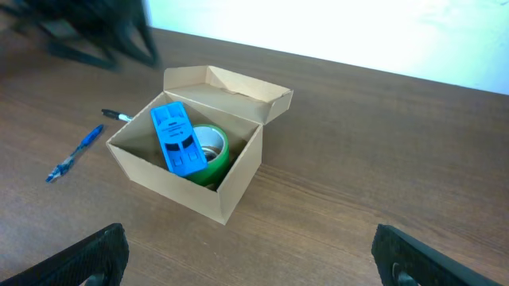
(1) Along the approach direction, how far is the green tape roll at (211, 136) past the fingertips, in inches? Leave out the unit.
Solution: 13
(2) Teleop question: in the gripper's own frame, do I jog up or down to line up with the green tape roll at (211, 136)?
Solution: down
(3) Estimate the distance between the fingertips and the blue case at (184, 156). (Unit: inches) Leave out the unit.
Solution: 12
